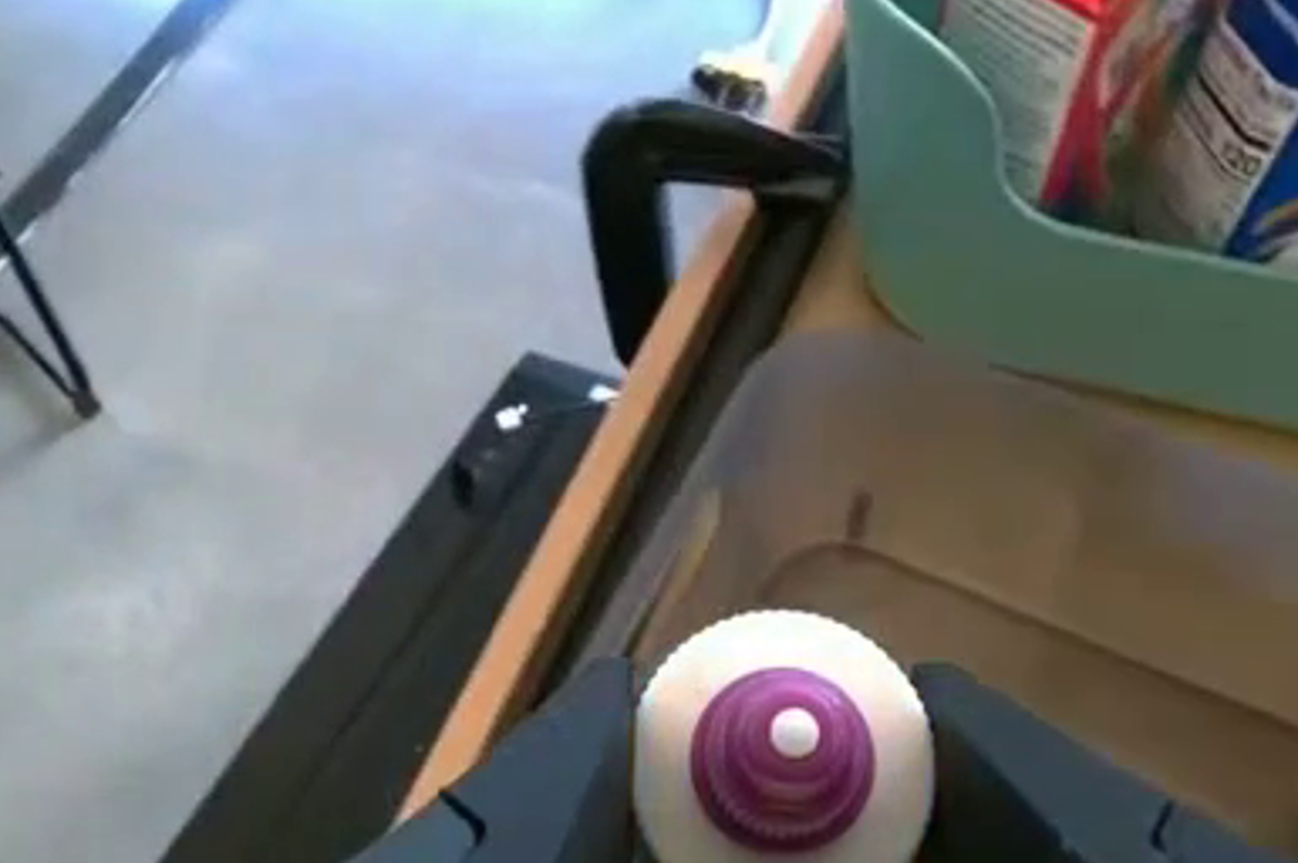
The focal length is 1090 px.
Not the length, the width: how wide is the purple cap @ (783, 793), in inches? Approximately 0.6 inches.
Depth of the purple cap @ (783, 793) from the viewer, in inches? Approximately 3.5 inches.
